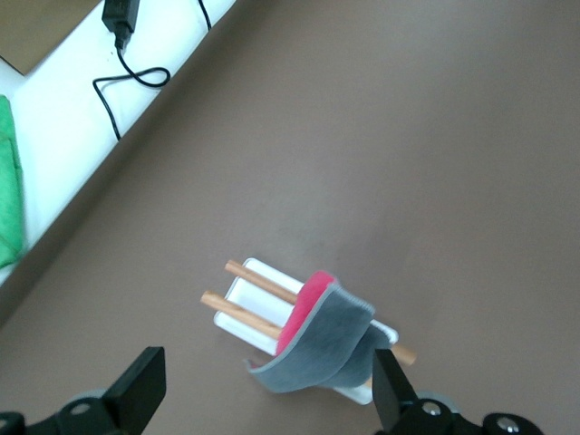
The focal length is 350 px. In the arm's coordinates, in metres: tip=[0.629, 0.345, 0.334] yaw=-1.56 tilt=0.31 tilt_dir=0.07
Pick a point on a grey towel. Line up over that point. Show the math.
Grey towel: at (329, 352)
Going straight down, the gripper lands at: (288, 323)
Gap right in the picture ≈ 0.041 m
Gap up in the picture ≈ -0.028 m
Picture right, in the arm's axes = (cos(yaw), sin(yaw)) = (cos(-1.56), sin(-1.56)) = (0.011, -1.000)
Picture up, in the arm's axes = (-sin(yaw), cos(yaw)) = (1.000, 0.011)
Move = gap right * picture right + gap up * picture up = 0.041 * (0.011, -1.000) + (-0.028) * (1.000, 0.011) = (-0.028, -0.041) m
Target = tip + move = (0.629, 0.345) + (-0.028, -0.041) = (0.601, 0.304) m
Distance to move = sqrt((-0.028)^2 + (-0.041)^2) = 0.050 m
Lined up to begin with (within 0.02 m)? 0.050 >= 0.02, so no
